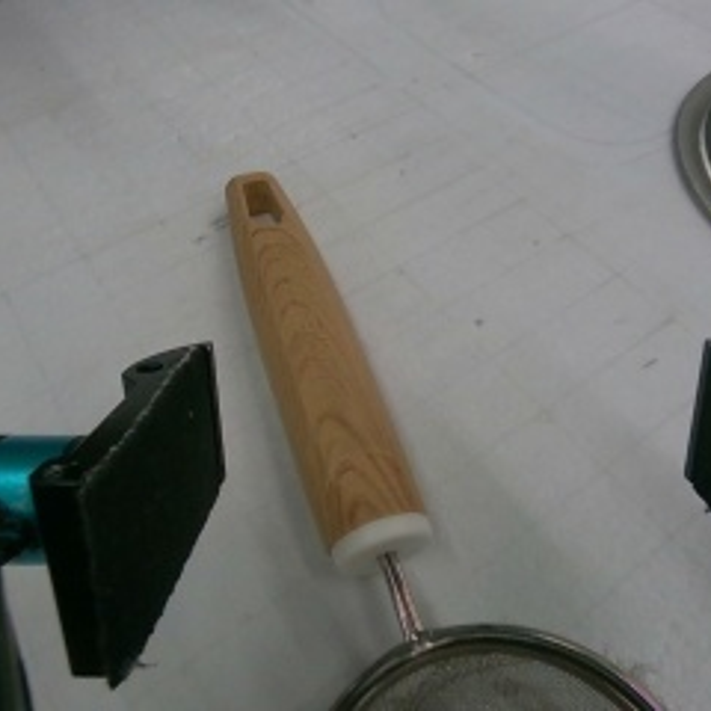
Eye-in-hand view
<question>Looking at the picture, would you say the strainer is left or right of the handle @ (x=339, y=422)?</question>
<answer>Right.</answer>
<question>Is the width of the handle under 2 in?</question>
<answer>Yes.</answer>
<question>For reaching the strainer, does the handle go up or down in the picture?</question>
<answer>Down.</answer>
